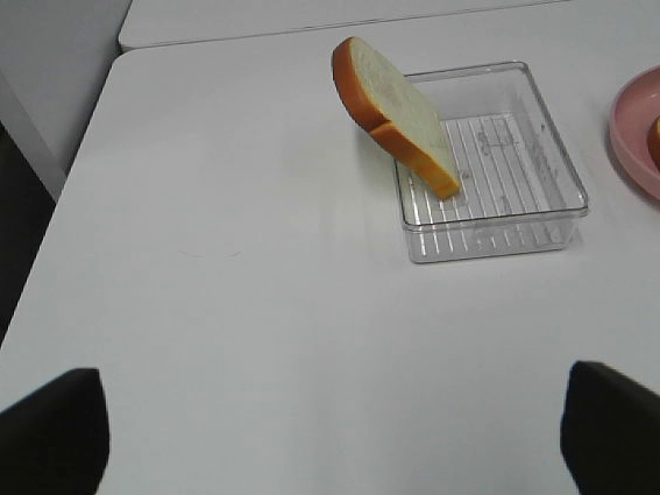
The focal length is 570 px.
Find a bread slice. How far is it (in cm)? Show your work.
Pixel: (381, 99)
Edges: (333, 52), (459, 178)
Apparent span = √((459 − 333)² + (178 − 52)²) = 178 px
Real span ≈ 14.5 cm
Distance from the camera = focal length × real span ÷ apparent span = 570 × 14.5 ÷ 178 = 46.4 cm
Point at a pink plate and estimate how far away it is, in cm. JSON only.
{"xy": [655, 90], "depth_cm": 53.0}
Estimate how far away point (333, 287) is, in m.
0.441
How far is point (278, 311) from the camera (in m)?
0.432
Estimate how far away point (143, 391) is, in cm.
40.0
